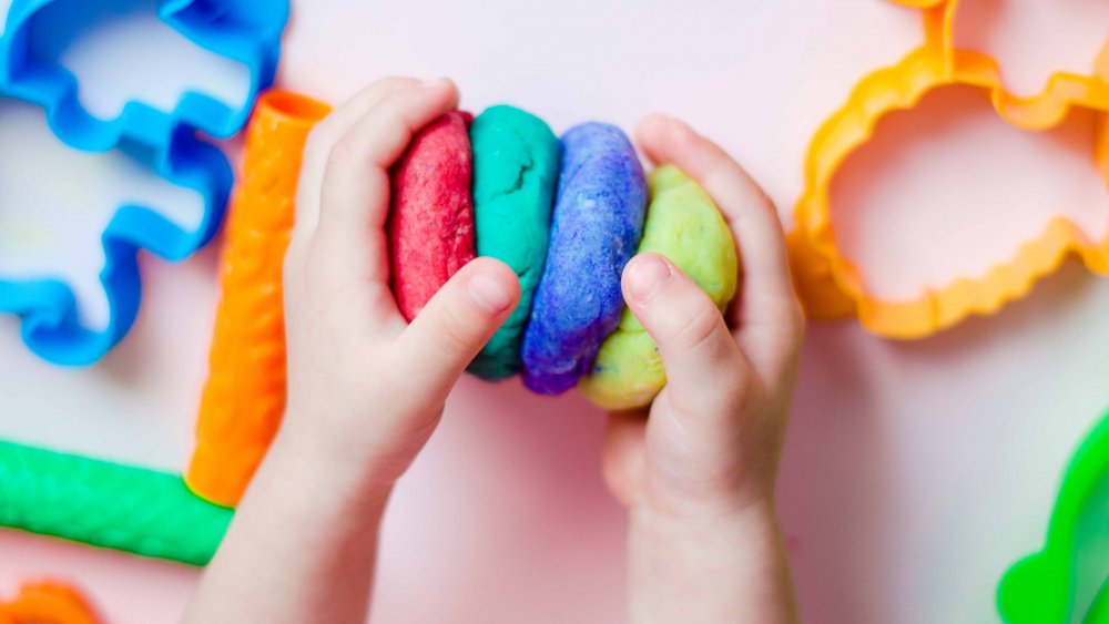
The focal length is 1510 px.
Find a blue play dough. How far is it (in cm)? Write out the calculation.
Location: (583, 255)
Edges: (552, 392), (614, 126)
Size in pixels = √((614 − 552)² + (392 − 126)²) = 273 px
Actual size ≈ 6.1 cm
Distance = focal length × actual size / size in pixels = 1510 × 6.1 / 273 = 33.7 cm
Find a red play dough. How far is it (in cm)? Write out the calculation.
Location: (430, 212)
Edges: (410, 318), (450, 112)
Size in pixels = √((450 − 410)² + (318 − 112)²) = 210 px
Actual size ≈ 4.7 cm
Distance = focal length × actual size / size in pixels = 1510 × 4.7 / 210 = 33.8 cm
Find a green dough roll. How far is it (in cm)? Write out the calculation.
Location: (512, 215)
Edges: (504, 377), (517, 109)
Size in pixels = √((517 − 504)² + (377 − 109)²) = 268 px
Actual size ≈ 6.1 cm
Distance = focal length × actual size / size in pixels = 1510 × 6.1 / 268 = 34.4 cm
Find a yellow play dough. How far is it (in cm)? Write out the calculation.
Location: (692, 254)
Edges: (612, 409), (703, 190)
Size in pixels = √((703 − 612)² + (409 − 190)²) = 237 px
Actual size ≈ 5.4 cm
Distance = focal length × actual size / size in pixels = 1510 × 5.4 / 237 = 34.4 cm
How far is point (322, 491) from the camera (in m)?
0.356
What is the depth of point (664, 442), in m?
0.348
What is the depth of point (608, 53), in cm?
38.8
